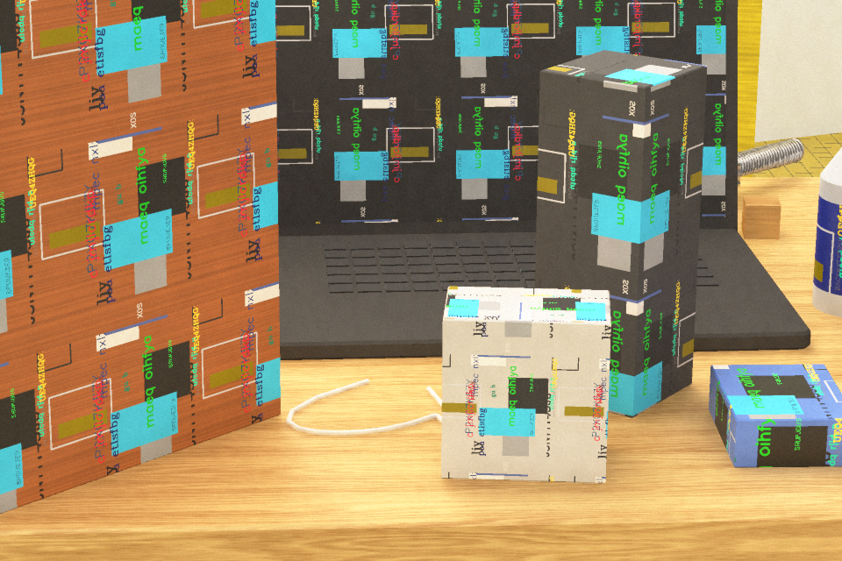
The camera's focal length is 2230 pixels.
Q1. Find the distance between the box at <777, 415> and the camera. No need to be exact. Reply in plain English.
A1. It's 1.2 m away.

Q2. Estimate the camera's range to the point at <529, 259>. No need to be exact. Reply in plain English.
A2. Somewhere near 1.6 m.

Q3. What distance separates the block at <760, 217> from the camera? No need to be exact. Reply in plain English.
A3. Roughly 1.6 m.

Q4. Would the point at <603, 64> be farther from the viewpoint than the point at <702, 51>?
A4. no

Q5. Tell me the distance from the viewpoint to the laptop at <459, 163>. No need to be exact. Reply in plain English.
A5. Depth: 1.6 m.

